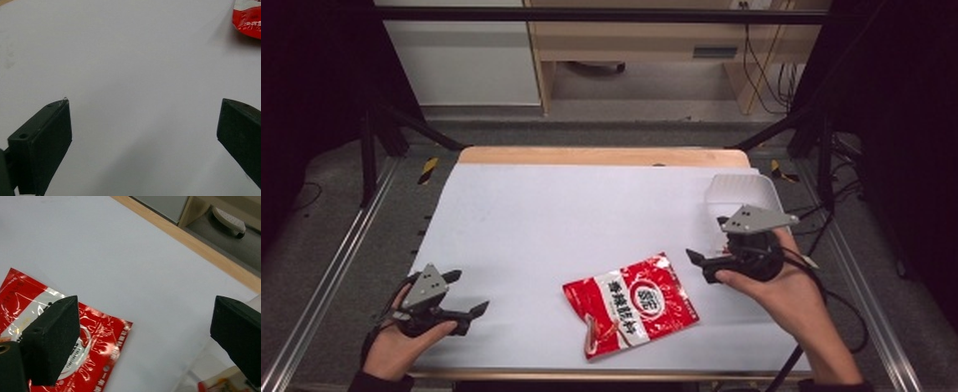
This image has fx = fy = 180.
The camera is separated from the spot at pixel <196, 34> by 9 inches.
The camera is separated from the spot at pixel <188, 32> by 9 inches.
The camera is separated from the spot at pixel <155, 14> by 11 inches.
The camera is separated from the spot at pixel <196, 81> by 7 inches.
